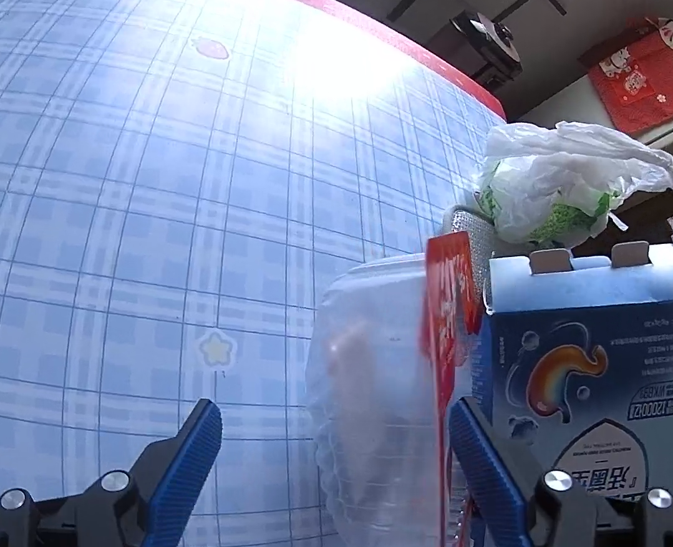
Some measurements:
**Question:** Find the distance between pixel (x=469, y=3) and the camera.
**Answer:** Around 108.0 cm.

**Question:** depth from camera for pixel (x=98, y=164)
**Answer:** Around 16.7 cm.

**Question:** From where this photo was taken, how far away is pixel (x=259, y=111)?
**Answer:** Around 23.7 cm.

**Question:** What's the camera depth reading for pixel (x=612, y=70)?
**Answer:** Around 111.2 cm.

**Question:** Find the depth of pixel (x=42, y=226).
**Answer:** Around 14.1 cm.

